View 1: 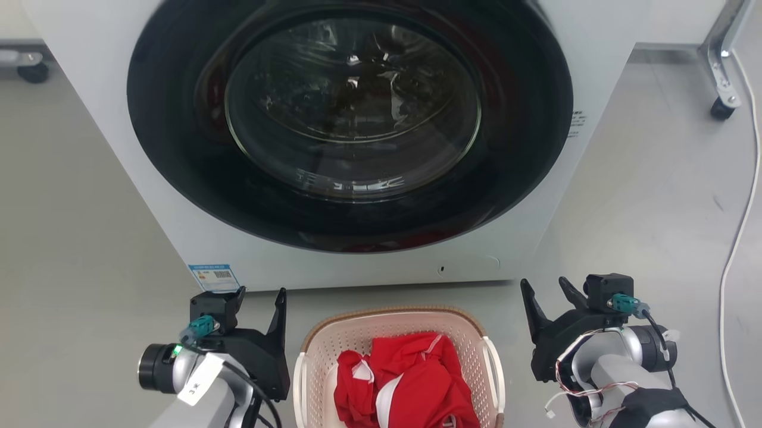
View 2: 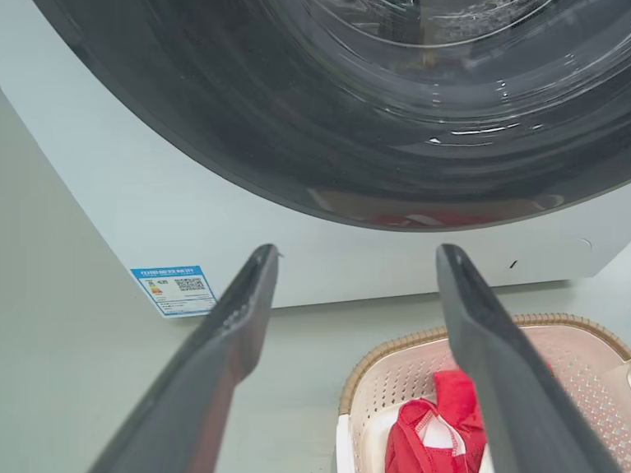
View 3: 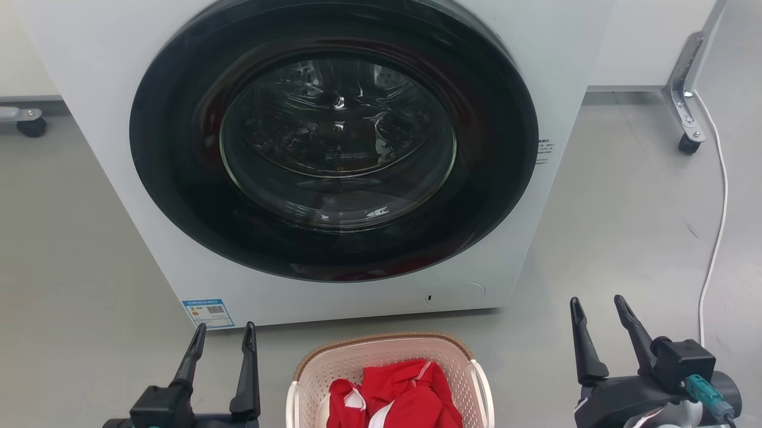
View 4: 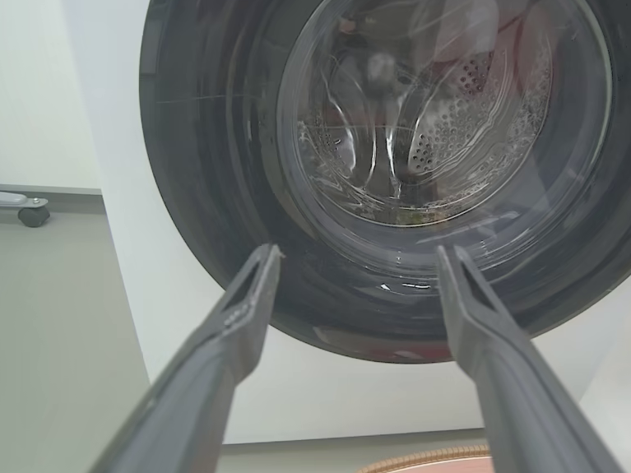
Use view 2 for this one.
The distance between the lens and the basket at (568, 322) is 382 mm.
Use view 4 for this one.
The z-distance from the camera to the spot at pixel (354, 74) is 343 mm.
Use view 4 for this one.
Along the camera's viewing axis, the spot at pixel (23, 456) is 588 mm out.
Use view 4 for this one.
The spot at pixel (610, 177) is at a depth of 351 mm.
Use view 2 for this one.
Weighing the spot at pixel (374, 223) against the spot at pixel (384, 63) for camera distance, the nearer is the spot at pixel (384, 63).
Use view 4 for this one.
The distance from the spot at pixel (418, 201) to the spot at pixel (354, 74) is 152 mm.
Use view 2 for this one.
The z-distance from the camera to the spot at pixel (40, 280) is 593 mm.
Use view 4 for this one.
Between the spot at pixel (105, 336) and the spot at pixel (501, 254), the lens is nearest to the spot at pixel (501, 254).
